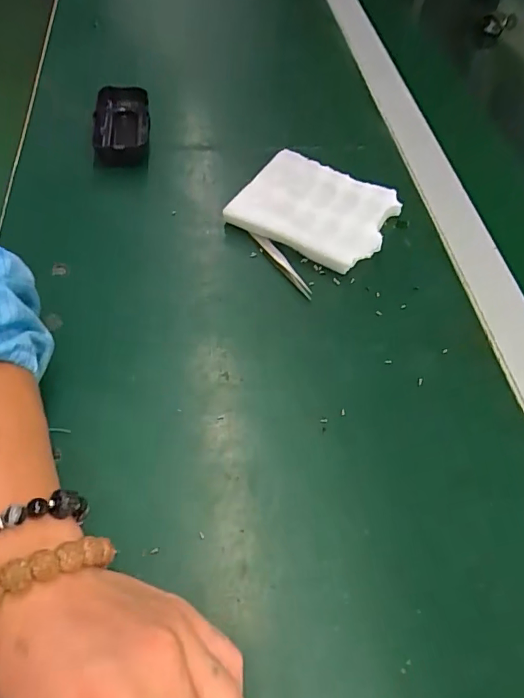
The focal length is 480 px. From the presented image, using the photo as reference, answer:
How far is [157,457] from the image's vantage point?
31.6 centimetres

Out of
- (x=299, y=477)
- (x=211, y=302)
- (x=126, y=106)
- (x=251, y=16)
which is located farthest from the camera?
(x=126, y=106)

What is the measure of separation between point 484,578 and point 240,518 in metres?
0.149

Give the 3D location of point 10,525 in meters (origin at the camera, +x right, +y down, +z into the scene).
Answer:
(-0.113, 0.079, 0.216)

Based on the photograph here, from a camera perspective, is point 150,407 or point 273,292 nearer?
point 150,407

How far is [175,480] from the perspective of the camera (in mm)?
307

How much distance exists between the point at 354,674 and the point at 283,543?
0.244 ft

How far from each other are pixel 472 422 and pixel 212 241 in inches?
10.17

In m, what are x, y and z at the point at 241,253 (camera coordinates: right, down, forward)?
(-0.018, -0.084, 0.423)

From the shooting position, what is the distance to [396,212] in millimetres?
449

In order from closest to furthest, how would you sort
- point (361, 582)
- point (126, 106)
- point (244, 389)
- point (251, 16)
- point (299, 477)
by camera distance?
point (361, 582) < point (299, 477) < point (244, 389) < point (251, 16) < point (126, 106)

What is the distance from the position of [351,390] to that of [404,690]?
0.590ft

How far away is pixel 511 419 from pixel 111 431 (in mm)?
281

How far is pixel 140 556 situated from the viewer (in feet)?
0.916

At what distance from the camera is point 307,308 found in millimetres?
391

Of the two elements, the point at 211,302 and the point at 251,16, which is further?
the point at 251,16

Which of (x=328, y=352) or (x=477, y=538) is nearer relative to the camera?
(x=477, y=538)

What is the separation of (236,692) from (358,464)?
15.2 centimetres

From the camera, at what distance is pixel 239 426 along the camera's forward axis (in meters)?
0.331

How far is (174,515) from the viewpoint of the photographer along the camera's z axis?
0.294 m

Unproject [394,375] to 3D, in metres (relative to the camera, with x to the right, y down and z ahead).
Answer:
(0.100, 0.020, 0.362)

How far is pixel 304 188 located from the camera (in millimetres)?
457

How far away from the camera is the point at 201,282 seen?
40.5 cm
